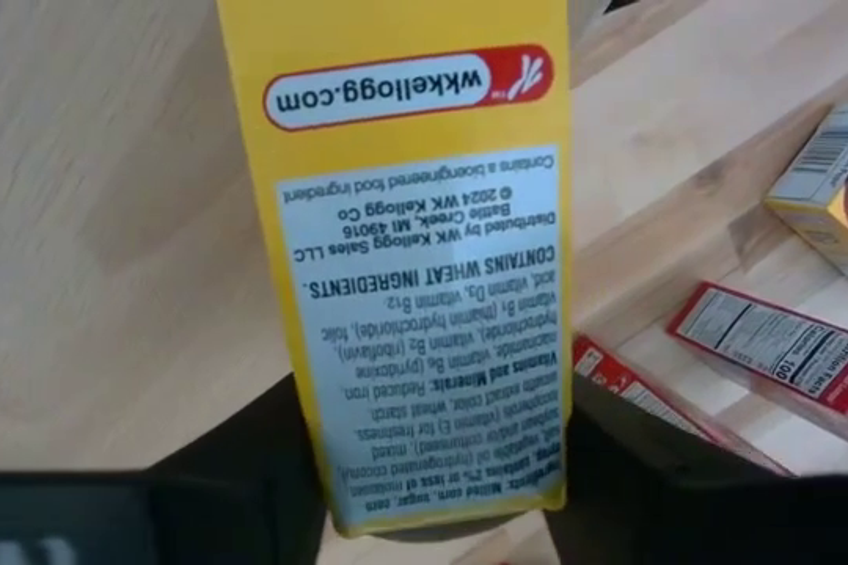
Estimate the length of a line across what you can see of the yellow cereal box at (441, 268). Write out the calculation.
Actual span ≈ 4.0 cm
Opposite edges: (274, 270), (567, 268)
Span in the image = √((567 − 274)² + (270 − 268)²) = 293 px
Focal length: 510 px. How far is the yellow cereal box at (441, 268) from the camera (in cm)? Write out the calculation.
Distance = focal length × actual span / span in the image = 510 × 4.0 / 293 = 7.0 cm
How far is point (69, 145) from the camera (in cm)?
11.9
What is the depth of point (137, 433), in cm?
13.9
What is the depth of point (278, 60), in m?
0.058
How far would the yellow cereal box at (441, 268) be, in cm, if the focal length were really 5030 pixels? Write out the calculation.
Distance = focal length × actual span / span in the image = 5030 × 4.0 / 293 = 68.7 cm
